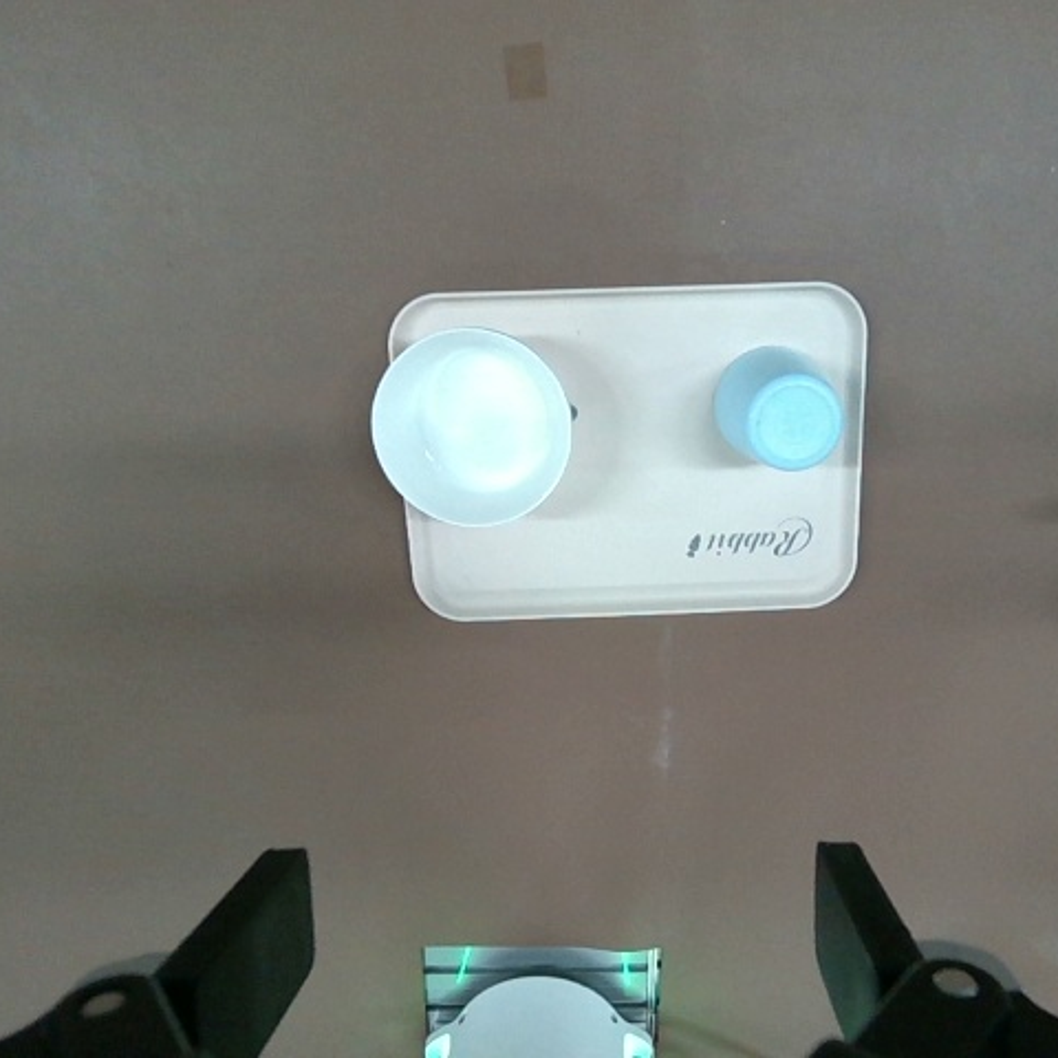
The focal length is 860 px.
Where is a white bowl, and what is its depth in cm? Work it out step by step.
Position in the image: (470, 426)
Endpoints: (371, 427), (569, 427)
Size in the image = 569 - 371 = 198 px
Physical size ~ 12.0 cm
Distance from the camera = focal length * physical size / size in the image = 860 * 12.0 / 198 = 52.1 cm
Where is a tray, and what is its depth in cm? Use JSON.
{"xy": [638, 583], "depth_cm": 60.0}
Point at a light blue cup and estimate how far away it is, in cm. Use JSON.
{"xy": [776, 411], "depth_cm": 47.7}
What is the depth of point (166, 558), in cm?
59.0
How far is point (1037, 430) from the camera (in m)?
0.579
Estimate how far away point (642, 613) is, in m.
0.607
